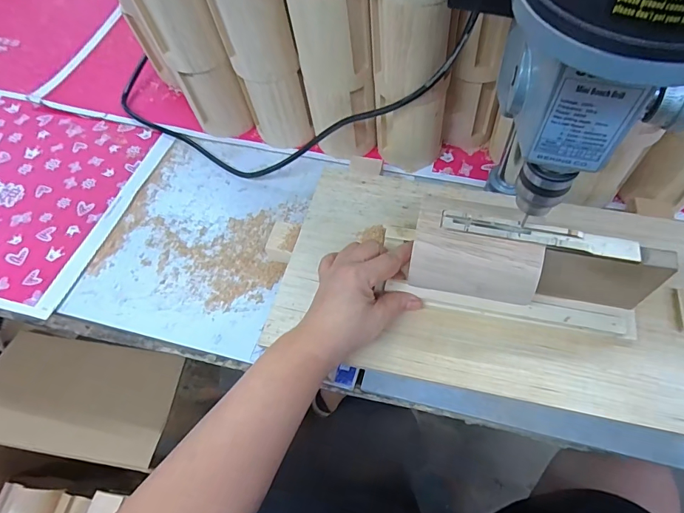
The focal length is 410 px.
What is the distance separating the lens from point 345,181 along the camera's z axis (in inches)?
18.19

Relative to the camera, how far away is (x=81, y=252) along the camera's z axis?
0.485 metres

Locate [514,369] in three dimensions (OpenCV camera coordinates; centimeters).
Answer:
(14.7, 9.6, 33.8)

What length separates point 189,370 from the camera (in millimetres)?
527

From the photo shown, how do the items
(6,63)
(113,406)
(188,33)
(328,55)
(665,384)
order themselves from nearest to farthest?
(665,384)
(328,55)
(188,33)
(113,406)
(6,63)

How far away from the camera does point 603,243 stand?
29.3cm

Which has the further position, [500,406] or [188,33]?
[188,33]

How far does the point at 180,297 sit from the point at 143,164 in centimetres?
20.7

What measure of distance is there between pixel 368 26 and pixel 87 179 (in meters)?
0.386

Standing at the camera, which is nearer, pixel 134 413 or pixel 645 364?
pixel 645 364

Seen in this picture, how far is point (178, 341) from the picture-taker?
419 mm

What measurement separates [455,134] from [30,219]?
508mm

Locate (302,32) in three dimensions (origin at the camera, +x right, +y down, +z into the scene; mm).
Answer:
(-35, -208, 390)

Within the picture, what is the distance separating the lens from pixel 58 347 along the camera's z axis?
570mm

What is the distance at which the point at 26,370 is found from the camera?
0.552 meters

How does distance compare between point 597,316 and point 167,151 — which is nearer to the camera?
point 597,316

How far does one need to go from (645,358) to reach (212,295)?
1.341 ft

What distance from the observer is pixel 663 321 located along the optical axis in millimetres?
338

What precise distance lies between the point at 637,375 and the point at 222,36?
50.5 cm

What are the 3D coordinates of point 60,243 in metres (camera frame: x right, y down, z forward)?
(-0.309, -0.014, 0.495)

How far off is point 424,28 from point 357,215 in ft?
0.603

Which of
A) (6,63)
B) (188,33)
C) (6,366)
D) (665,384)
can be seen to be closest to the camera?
(665,384)

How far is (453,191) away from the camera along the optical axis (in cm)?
43.7
